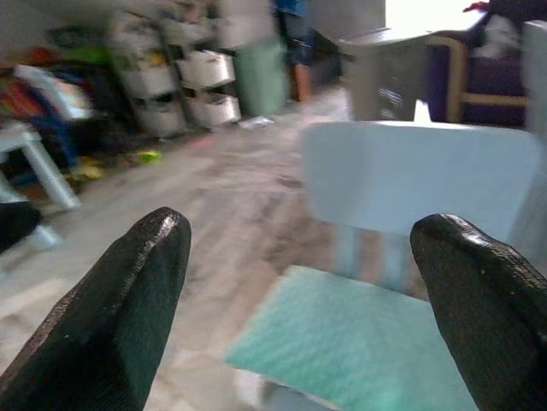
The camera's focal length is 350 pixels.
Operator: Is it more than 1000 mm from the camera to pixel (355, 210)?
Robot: No
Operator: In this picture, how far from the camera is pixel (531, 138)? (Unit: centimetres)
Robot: 47.8
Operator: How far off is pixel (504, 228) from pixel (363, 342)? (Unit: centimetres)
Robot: 28.0
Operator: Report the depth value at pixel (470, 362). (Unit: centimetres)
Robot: 7.6
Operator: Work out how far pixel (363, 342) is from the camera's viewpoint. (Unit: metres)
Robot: 0.557
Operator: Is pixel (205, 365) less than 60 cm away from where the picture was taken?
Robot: No
